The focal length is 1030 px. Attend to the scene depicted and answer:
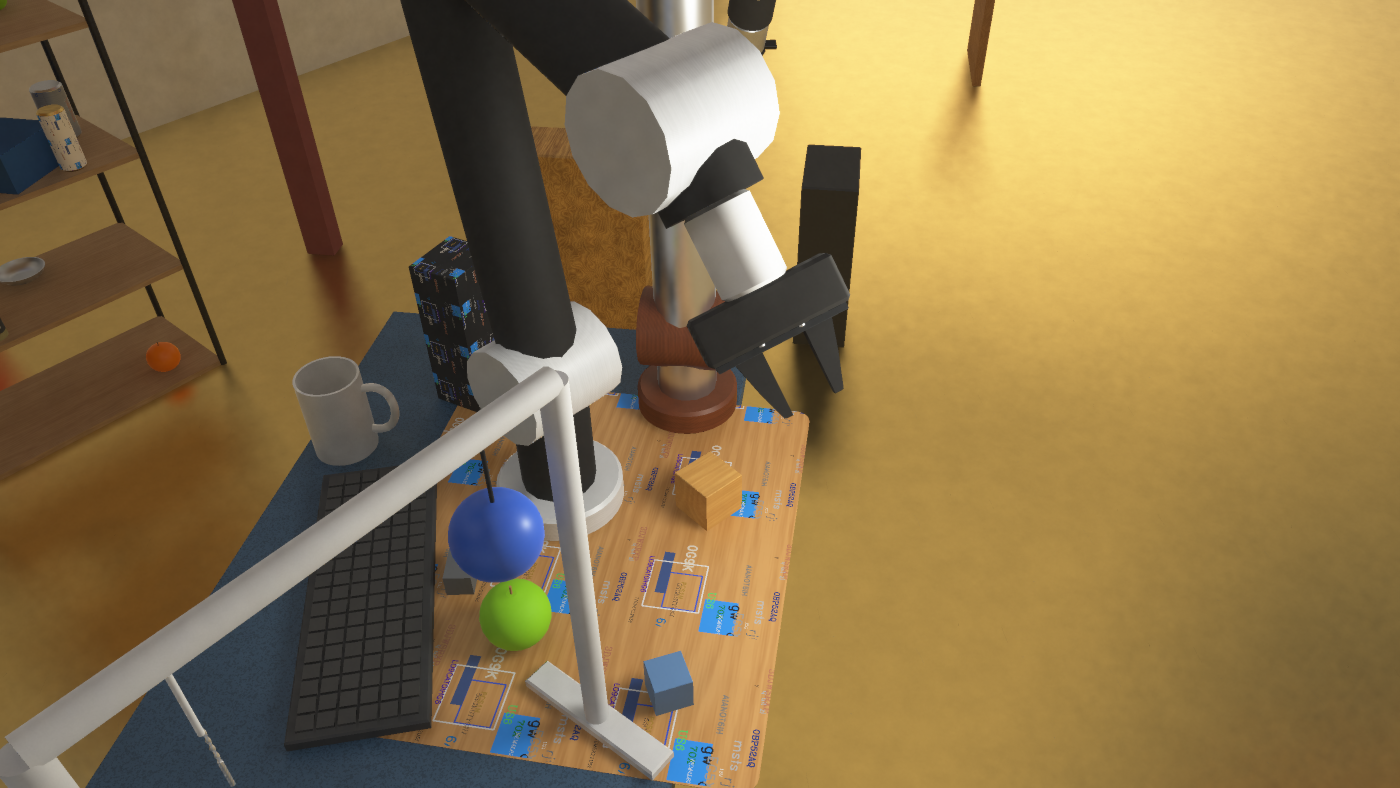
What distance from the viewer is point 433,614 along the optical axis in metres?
1.055

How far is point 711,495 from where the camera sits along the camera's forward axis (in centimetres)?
111.6

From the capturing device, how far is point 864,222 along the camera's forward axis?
10.467ft

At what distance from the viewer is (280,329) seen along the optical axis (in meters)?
2.791

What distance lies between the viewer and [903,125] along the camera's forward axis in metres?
3.716

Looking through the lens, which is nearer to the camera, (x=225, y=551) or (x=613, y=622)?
(x=613, y=622)

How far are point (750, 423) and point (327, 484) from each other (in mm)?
508

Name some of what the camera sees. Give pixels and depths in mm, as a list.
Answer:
- mug (340, 411): 1188 mm
- box (451, 317): 1219 mm

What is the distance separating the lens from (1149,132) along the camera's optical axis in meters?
3.648

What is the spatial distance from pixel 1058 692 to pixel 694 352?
3.678ft

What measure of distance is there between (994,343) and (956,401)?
276 mm

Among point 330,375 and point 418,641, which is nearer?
point 418,641

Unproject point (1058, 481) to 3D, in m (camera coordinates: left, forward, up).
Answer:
(-0.804, 2.304, -0.196)

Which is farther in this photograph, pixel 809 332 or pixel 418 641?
pixel 418 641

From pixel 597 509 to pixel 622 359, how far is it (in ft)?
1.030

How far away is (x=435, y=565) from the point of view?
1.112m

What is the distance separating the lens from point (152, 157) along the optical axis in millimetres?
3594

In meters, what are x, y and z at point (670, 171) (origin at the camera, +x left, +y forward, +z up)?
(0.020, 0.707, 0.153)
